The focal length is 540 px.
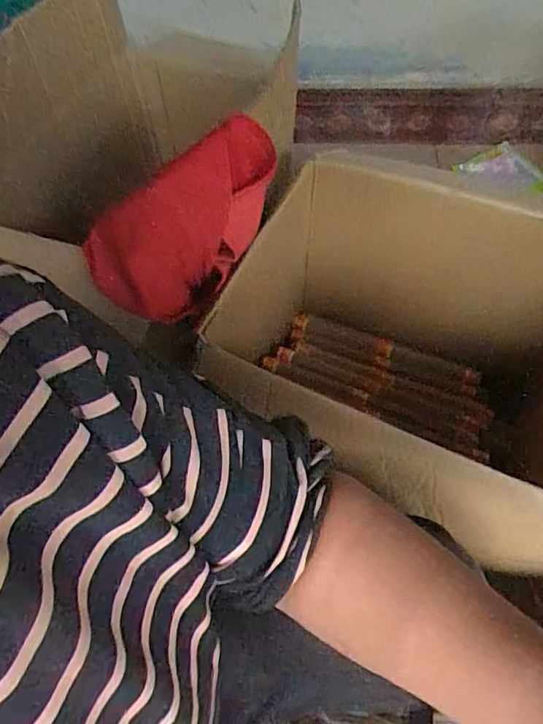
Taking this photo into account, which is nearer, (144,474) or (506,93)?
(144,474)

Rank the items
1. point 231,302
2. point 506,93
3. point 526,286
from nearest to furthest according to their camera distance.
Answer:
point 526,286 → point 231,302 → point 506,93

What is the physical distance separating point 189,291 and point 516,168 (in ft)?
3.35

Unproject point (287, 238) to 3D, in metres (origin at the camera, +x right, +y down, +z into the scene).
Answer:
(0.025, -0.191, 0.829)

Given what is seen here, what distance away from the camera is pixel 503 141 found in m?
1.27

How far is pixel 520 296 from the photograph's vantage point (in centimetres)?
74.1

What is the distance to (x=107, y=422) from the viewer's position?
0.683 ft

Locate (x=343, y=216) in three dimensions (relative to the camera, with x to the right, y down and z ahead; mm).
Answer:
(101, -204, 752)

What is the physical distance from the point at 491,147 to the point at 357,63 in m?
0.38

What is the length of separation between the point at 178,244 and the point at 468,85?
0.96m

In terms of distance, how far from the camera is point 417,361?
34.51 inches

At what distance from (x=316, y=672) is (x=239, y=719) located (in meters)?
0.09

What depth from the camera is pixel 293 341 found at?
0.95 m

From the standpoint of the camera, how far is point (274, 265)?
2.874ft

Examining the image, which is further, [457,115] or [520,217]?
[457,115]

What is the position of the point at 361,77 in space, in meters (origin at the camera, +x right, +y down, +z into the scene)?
(0.207, -0.653, 1.233)

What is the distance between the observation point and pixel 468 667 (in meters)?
0.24

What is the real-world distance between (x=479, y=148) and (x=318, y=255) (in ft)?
2.36

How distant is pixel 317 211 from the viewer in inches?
30.09

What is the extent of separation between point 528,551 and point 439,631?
0.30 meters

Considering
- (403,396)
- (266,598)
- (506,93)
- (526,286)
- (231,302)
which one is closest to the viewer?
(266,598)

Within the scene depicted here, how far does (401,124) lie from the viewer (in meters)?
1.26

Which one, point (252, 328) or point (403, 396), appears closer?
point (403, 396)
